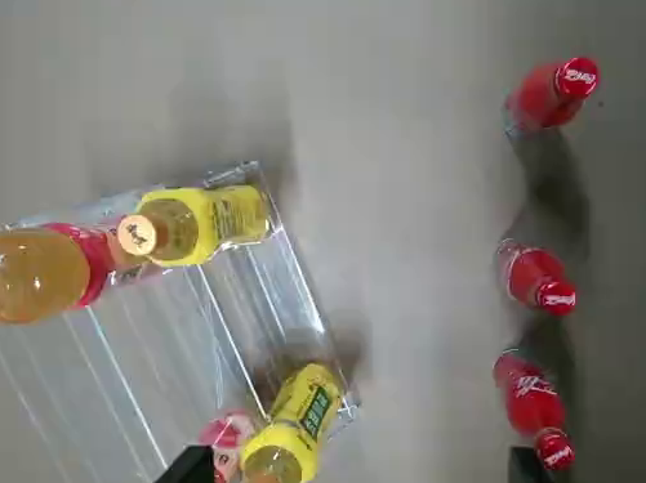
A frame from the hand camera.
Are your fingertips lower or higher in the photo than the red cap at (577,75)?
lower
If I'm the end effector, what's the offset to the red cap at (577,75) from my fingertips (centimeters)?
right by 13.2 centimeters, up by 17.4 centimeters and forward by 21.0 centimeters
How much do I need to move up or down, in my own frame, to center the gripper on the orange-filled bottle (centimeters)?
up by 4.2 centimeters
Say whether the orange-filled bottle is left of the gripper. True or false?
true
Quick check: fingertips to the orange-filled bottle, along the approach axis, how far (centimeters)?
around 17.2 centimeters
